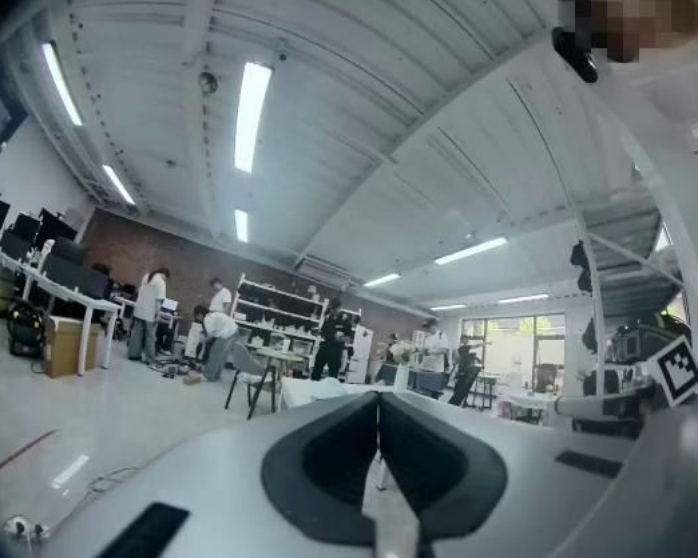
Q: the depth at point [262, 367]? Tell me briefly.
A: That's 1.89 m.
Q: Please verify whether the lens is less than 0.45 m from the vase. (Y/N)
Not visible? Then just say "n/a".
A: N
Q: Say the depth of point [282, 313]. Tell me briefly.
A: Its depth is about 4.37 m.
